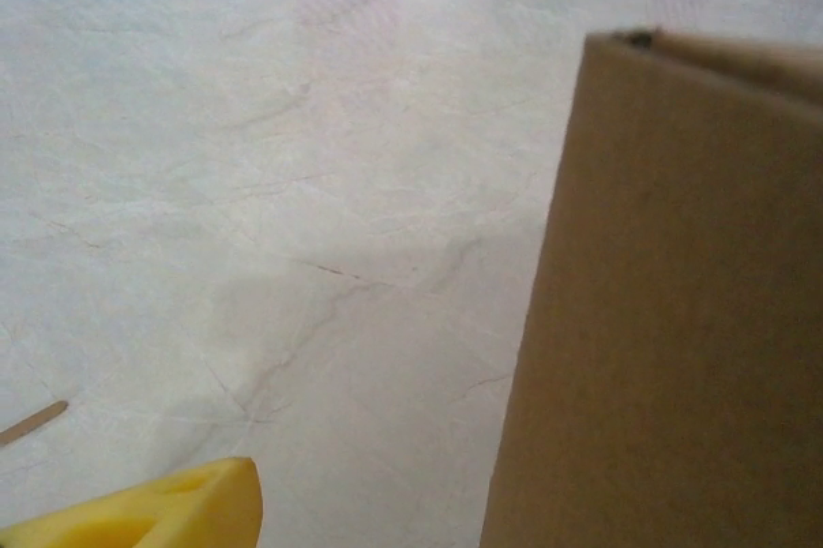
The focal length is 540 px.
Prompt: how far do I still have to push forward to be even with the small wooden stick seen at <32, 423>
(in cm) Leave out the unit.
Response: 5.8

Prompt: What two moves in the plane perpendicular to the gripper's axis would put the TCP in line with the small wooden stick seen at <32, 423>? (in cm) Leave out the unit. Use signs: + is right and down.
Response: -12.1, 3.5

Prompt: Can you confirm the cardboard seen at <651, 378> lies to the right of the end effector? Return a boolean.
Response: true

